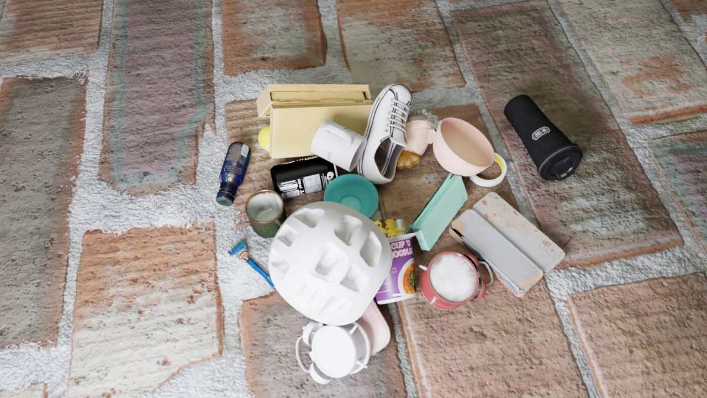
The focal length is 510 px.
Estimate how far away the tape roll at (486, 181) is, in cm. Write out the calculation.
Opposite edges: (477, 185), (504, 159)
Actual size ~ 8.9 cm
Apparent size = sqrt((504 - 477)**2 + (185 - 159)**2) = 37 px
Distance = focal length * actual size / apparent size = 510 * 8.9 / 37 = 122.7 cm
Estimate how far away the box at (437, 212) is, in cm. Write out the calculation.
Opposite edges: (463, 180), (417, 241)
Actual size ~ 16.7 cm
Apparent size = sqrt((463 - 417)**2 + (241 - 180)**2) = 76 px
Distance = focal length * actual size / apparent size = 510 * 16.7 / 76 = 112.1 cm
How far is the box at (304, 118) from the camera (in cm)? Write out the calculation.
Opposite edges: (256, 107), (371, 107)
Actual size ~ 27.1 cm
Apparent size = 371 - 256 = 115 px
Distance = focal length * actual size / apparent size = 510 * 27.1 / 115 = 120.2 cm
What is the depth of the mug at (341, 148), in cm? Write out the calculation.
Opposite edges: (314, 134), (361, 156)
Actual size ~ 11.2 cm
Apparent size = sqrt((361 - 314)**2 + (156 - 134)**2) = 52 px
Distance = focal length * actual size / apparent size = 510 * 11.2 / 52 = 109.8 cm
